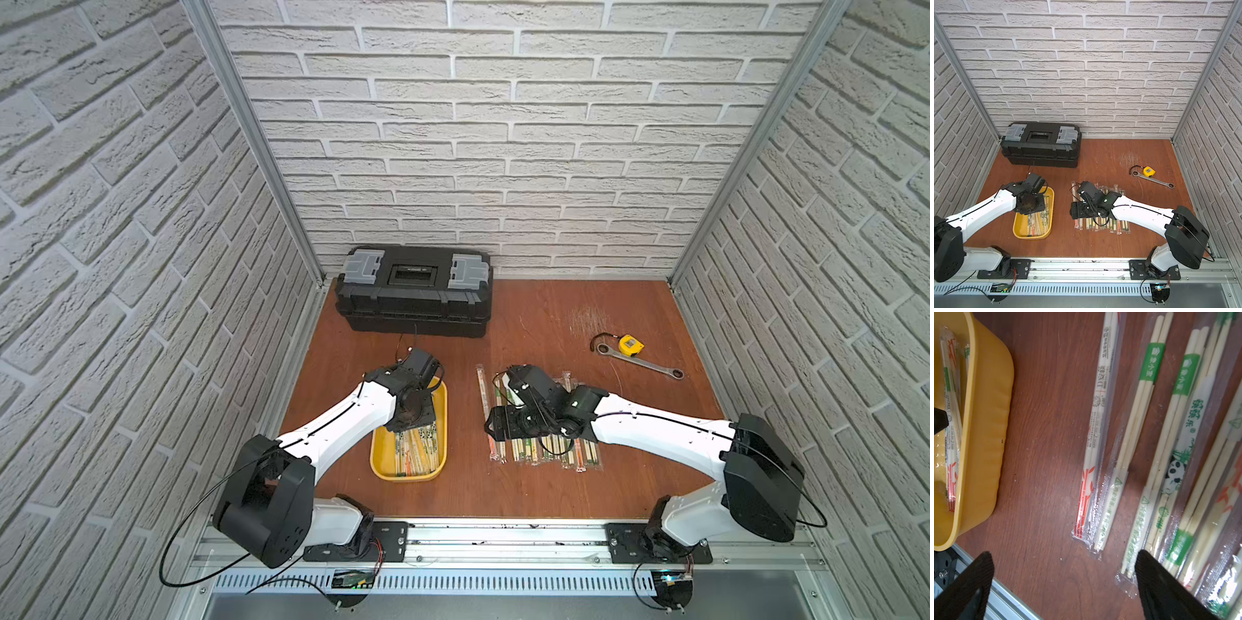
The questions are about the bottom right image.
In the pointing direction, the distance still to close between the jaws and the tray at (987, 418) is 0.11 m.
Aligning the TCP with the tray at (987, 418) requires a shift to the left.
